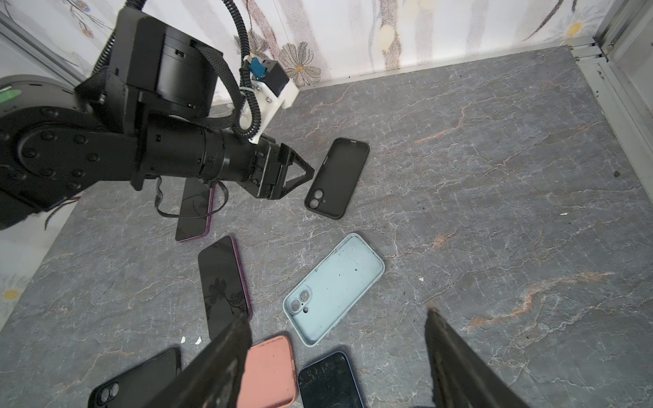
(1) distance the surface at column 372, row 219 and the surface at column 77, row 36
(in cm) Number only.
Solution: 78
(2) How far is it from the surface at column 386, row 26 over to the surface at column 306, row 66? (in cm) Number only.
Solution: 19
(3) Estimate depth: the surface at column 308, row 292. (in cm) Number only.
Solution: 35
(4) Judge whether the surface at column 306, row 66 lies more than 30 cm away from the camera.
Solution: Yes
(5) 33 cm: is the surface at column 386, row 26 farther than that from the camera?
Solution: Yes
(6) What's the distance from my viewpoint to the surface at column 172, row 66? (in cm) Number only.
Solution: 19
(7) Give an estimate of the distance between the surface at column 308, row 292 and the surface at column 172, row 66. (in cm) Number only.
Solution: 30
